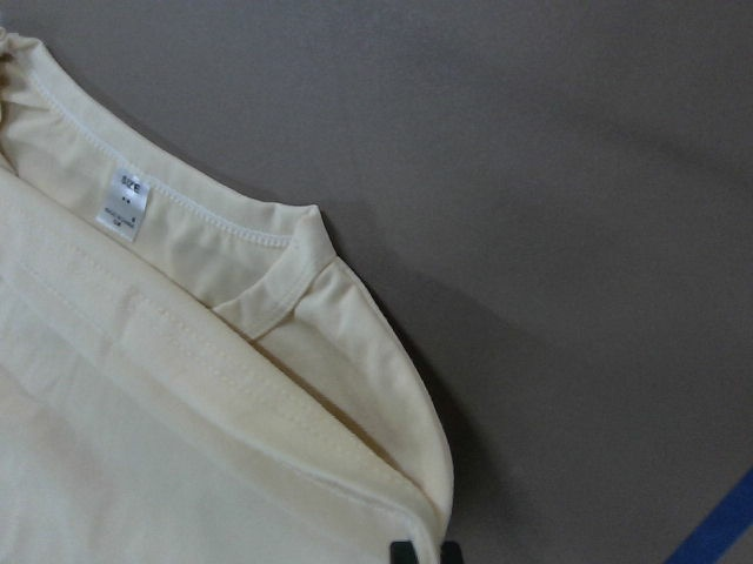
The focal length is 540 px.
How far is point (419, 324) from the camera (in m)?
0.204
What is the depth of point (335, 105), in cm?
20.8
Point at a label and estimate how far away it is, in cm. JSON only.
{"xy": [124, 206], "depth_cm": 24.7}
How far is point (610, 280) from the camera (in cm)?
18.1
